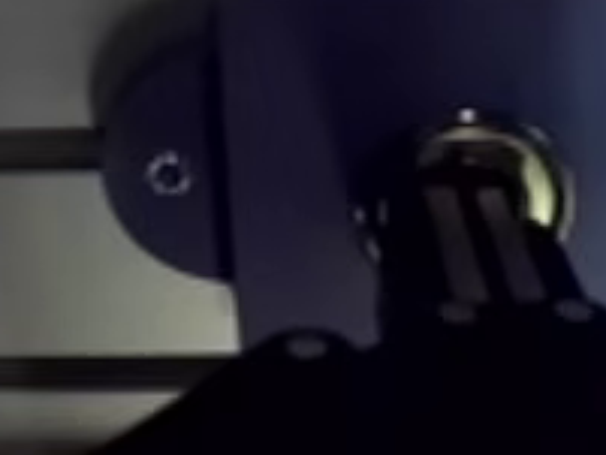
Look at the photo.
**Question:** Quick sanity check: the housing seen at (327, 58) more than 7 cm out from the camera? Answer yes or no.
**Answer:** yes

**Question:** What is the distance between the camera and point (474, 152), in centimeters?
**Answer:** ~17.2 cm

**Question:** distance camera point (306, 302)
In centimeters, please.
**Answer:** ~18.8 cm

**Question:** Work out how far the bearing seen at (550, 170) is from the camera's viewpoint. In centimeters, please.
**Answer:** ~17.5 cm

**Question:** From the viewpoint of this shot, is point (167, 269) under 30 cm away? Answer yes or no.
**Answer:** yes

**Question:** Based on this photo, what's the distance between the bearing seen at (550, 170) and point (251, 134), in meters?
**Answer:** ~0.046 m

